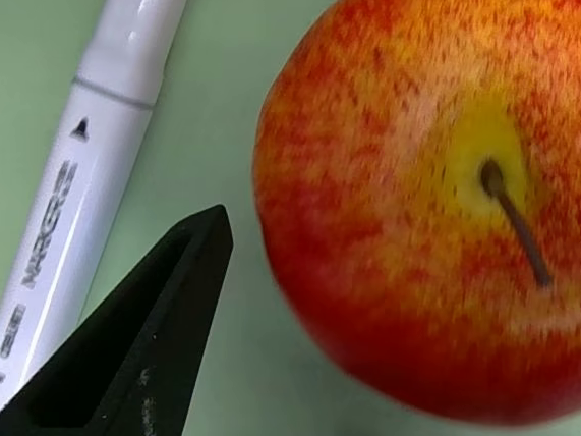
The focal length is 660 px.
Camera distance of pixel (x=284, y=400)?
17.7 centimeters
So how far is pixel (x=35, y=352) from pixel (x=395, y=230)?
11.1 centimeters
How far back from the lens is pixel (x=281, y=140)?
11.2 centimeters
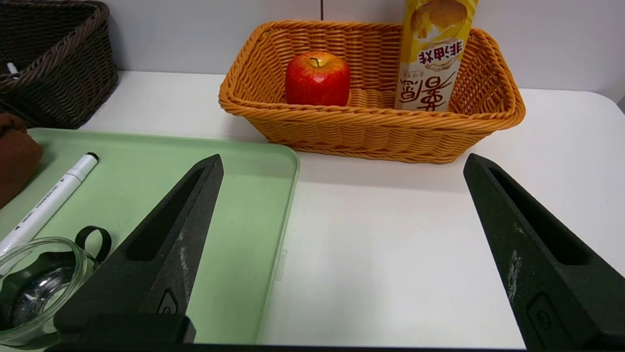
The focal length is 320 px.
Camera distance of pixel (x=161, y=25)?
46.7 centimeters
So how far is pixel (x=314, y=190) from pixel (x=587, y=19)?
40.2 centimeters
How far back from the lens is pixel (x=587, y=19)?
39.4 centimeters
